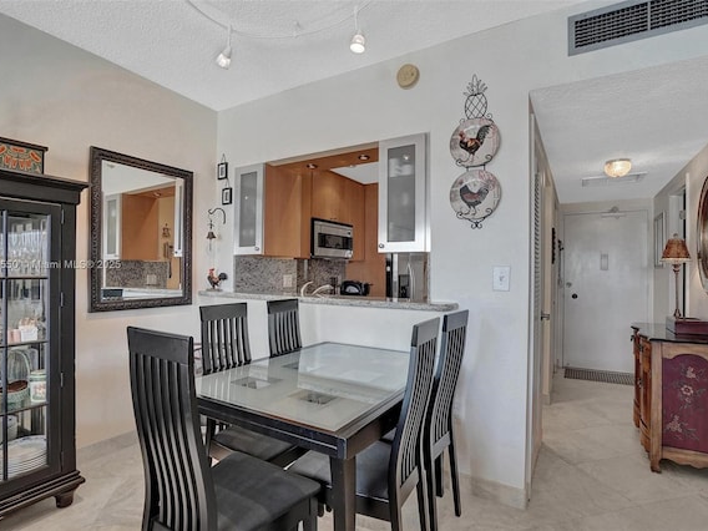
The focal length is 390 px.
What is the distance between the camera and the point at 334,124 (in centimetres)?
289

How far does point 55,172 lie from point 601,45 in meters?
3.20

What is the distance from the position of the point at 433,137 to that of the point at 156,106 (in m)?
2.15

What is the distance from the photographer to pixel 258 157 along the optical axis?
3.31m

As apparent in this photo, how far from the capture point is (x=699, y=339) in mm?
2501

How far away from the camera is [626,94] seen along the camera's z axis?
2105 millimetres

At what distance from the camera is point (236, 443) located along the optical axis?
1883mm

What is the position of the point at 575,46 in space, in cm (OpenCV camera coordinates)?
(114, -113, 201)

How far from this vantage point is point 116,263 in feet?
9.31

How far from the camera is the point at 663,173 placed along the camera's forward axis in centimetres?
364

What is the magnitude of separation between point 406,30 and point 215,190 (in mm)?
2117

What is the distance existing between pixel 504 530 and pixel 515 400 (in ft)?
2.03

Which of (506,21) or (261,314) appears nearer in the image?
(506,21)

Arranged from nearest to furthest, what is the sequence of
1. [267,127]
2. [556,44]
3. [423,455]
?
[423,455] < [556,44] < [267,127]

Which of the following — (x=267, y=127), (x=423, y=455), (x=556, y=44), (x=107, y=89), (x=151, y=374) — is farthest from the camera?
(x=267, y=127)

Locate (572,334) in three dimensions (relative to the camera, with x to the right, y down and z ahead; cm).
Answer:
(285, 90, 508)

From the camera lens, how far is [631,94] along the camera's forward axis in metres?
2.11

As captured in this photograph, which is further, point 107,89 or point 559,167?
point 559,167

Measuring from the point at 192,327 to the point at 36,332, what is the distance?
1.31 m

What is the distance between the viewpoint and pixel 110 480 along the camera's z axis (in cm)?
238

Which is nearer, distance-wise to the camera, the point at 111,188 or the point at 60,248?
the point at 60,248

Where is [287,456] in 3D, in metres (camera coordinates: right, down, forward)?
(-0.31, 0.89, 1.84)

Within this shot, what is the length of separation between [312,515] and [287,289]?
2456 mm
